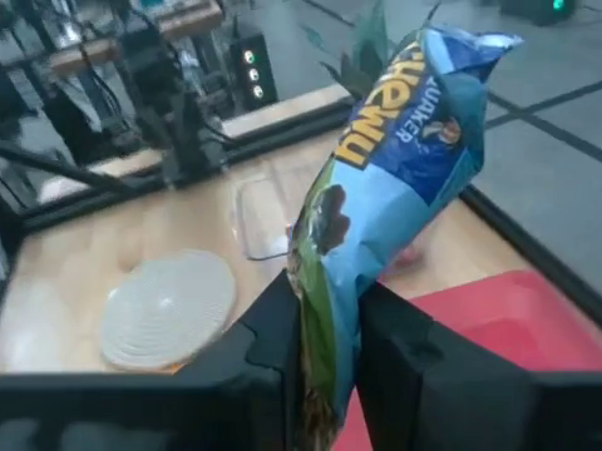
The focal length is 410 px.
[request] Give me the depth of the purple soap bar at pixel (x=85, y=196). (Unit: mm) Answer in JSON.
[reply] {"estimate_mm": null}
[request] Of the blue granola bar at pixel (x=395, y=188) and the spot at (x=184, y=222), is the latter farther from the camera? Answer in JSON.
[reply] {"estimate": true}
